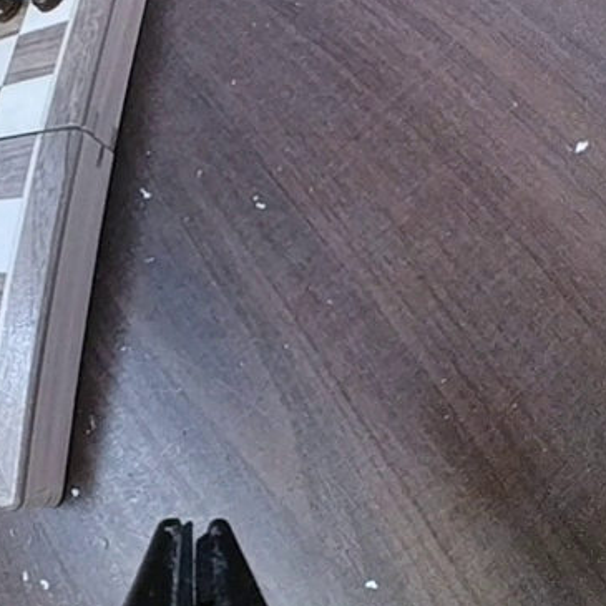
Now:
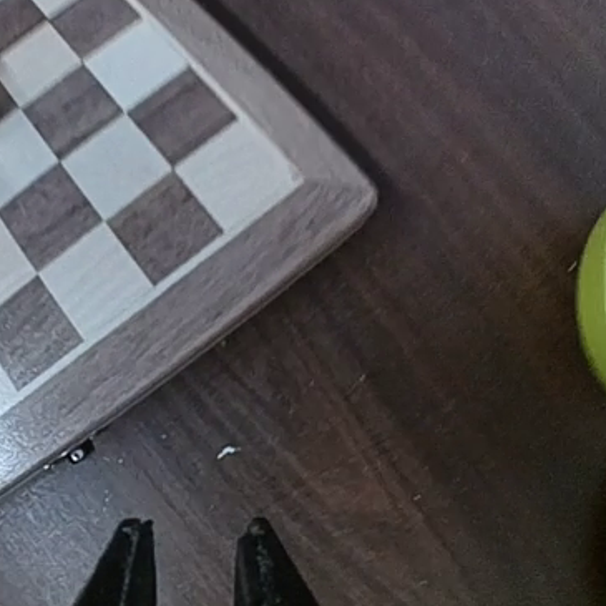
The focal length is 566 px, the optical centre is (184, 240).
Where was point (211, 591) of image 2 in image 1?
out of view
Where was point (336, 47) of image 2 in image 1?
[576, 244]
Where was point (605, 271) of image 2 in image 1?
out of view
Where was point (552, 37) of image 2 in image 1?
out of view
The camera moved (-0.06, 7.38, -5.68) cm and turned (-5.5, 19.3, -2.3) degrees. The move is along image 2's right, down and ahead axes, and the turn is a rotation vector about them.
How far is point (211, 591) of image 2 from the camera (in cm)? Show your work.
Same point in image 1: out of view, so can't triangulate
Estimated depth ~ 18.7 cm
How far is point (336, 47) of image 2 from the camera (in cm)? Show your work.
Same point in image 1: (576, 244)
Lens distortion: too large to triangulate
Estimated depth ~ 23.1 cm
